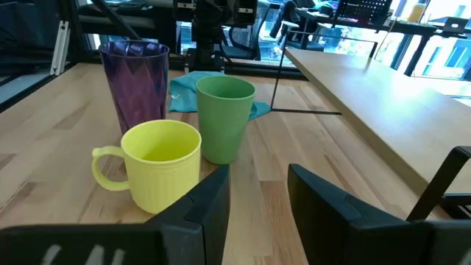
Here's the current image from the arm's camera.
Q1. Going to the yellow-green mug and then back again, does the gripper move leftward first, in the camera's view?
A1. yes

Q2. To slide the yellow-green mug away from the centre of the photo, which side of it should I push, right or left?
A2. right

